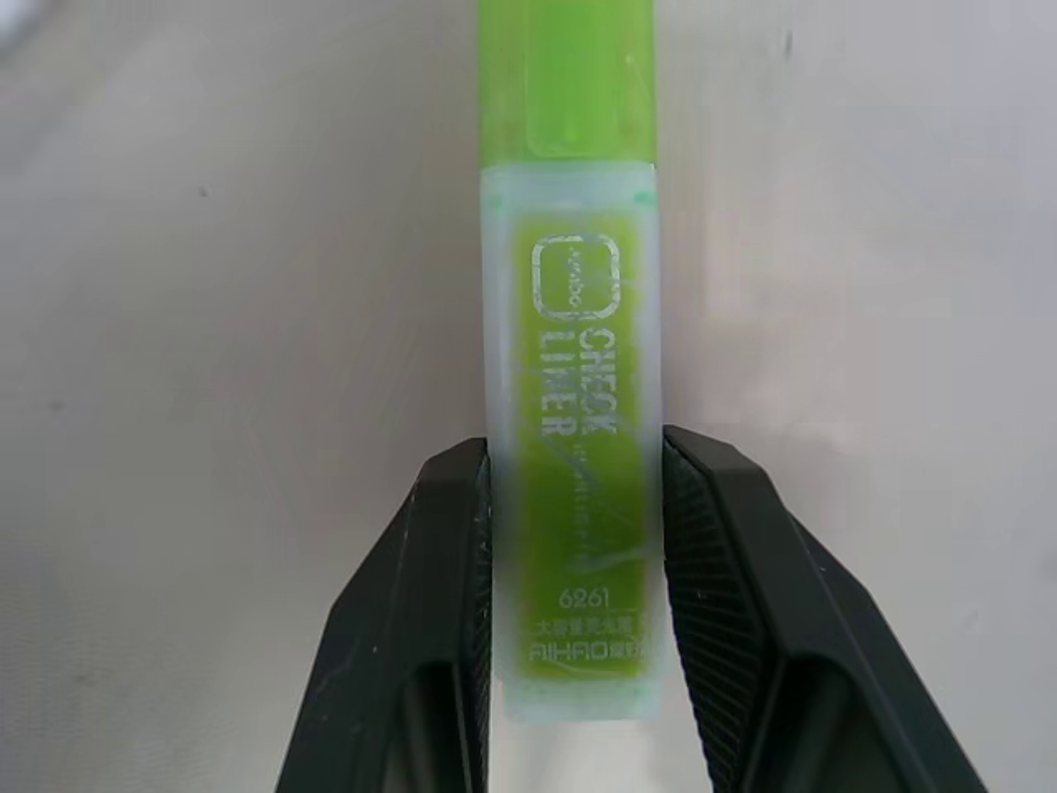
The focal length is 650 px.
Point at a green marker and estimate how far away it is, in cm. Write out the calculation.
Location: (573, 379)
Edges: (486, 361), (659, 357)
Apparent size = sqrt((659 - 486)^2 + (361 - 357)^2) = 173 px
Actual size ≈ 2.2 cm
Distance = focal length * actual size / apparent size = 650 * 2.2 / 173 = 8.3 cm
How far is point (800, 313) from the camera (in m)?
0.101
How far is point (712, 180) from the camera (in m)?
0.099
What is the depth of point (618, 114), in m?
0.077
